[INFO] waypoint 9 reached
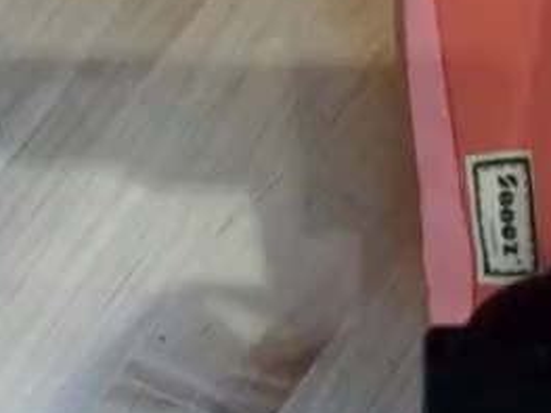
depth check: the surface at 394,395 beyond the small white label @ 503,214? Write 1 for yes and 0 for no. 1
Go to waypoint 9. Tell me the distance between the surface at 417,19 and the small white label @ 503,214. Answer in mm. 60
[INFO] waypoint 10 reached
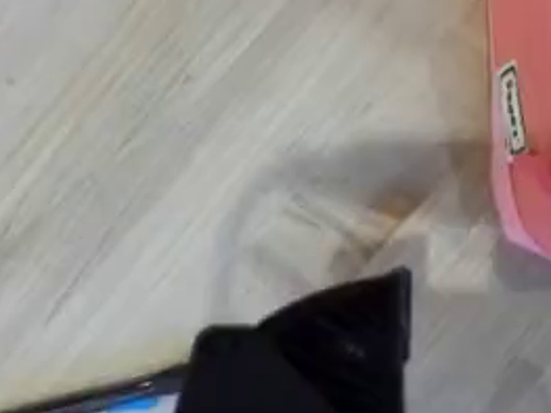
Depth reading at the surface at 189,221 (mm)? 361
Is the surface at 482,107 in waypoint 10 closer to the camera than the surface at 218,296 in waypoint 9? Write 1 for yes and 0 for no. 0
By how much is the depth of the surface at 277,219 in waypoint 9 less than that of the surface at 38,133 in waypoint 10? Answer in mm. 140
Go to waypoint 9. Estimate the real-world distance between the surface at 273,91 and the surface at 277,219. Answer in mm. 39
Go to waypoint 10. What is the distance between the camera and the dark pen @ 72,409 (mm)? 365
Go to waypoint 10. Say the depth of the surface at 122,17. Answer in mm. 373
